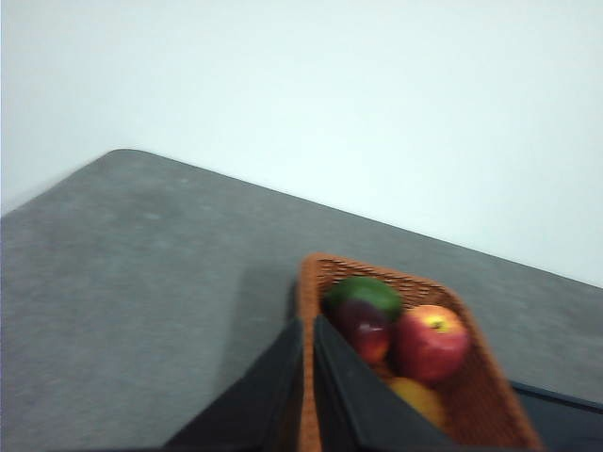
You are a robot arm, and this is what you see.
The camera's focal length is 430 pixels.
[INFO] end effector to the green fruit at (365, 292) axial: 28.8 cm
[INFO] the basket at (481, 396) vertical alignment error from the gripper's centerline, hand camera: down: 21.1 cm
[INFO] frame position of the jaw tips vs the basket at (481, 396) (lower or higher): higher
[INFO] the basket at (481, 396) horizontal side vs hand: right
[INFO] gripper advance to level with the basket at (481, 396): 20.7 cm
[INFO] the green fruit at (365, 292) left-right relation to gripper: right
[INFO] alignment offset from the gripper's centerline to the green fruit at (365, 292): right: 5.8 cm, then down: 14.9 cm
